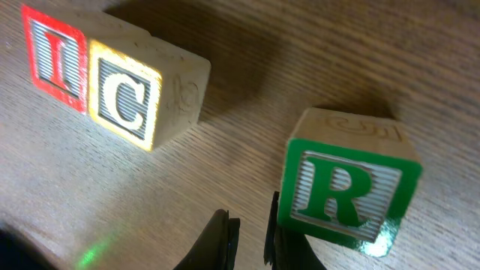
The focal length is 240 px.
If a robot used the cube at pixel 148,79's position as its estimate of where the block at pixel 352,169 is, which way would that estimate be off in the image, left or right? left
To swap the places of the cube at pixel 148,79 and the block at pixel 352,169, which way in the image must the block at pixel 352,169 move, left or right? left
